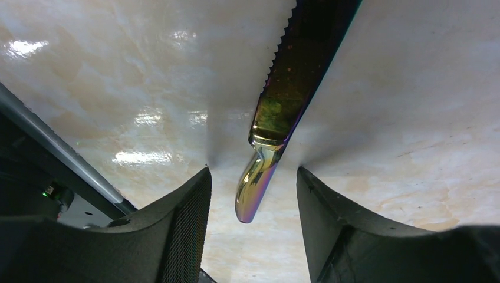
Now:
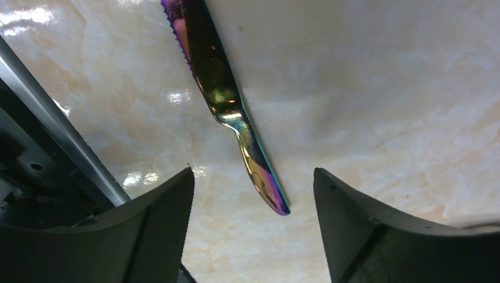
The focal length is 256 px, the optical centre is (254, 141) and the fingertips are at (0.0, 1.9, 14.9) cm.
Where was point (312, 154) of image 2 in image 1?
[315, 154]
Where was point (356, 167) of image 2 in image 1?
[367, 174]
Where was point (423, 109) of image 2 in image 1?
[478, 121]
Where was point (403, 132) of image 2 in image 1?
[438, 144]
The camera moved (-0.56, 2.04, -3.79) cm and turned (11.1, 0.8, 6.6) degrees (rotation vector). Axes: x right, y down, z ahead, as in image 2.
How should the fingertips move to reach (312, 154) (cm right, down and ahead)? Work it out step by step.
Match in image 1: (315, 154)
Lens distortion: small
With the camera's turn undone = (315, 154) rotated by (-11.1, -0.8, -6.6) degrees = (317, 197)
Disparity in y = 197 - 154 = 43 px
Pixels from centre = 197 - 141 = 56 px
Depth = (focal length * move down - pixels from centre * move ahead) / disparity = (256 * 2.04 - 56 * (-3.79)) / 43 = (522.24 - (-212.24)) / 43 = 734.48 / 43 = 17.1 cm
Right of the camera = (x - centre x) * depth / focal length = (312 - 254) * 17.1 / 256 = 3.9 cm
Down from the camera = (y - centre y) * depth / focal length = (154 - 141) * 17.1 / 256 = 0.9 cm
Offset = (right, down, depth) - fingertips = (3.9, 0.9, 17.1) - (0.0, 1.9, 14.9) = (3.9, -1.0, 2.2) cm
Is that point where the fingertips would close? no
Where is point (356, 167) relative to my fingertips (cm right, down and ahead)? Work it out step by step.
Match in image 1: (367, 174)
Lens distortion: small
With the camera's turn undone = (367, 174) rotated by (-11.1, -0.8, -6.6) degrees = (373, 212)
Disparity in y = 212 - 167 = 45 px
Pixels from centre = 212 - 141 = 71 px
Depth = (focal length * move down - pixels from centre * move ahead) / disparity = (256 * 2.04 - 71 * (-3.79)) / 45 = (522.24 - (-269.09)) / 45 = 791.33 / 45 = 17.6 cm
Right of the camera = (x - centre x) * depth / focal length = (356 - 254) * 17.6 / 256 = 7.0 cm
Down from the camera = (y - centre y) * depth / focal length = (167 - 141) * 17.6 / 256 = 1.8 cm
Offset = (right, down, depth) - fingertips = (7.0, 1.8, 17.6) - (0.0, 1.9, 14.9) = (7.0, -0.1, 2.7) cm
Is that point where the fingertips would close? no
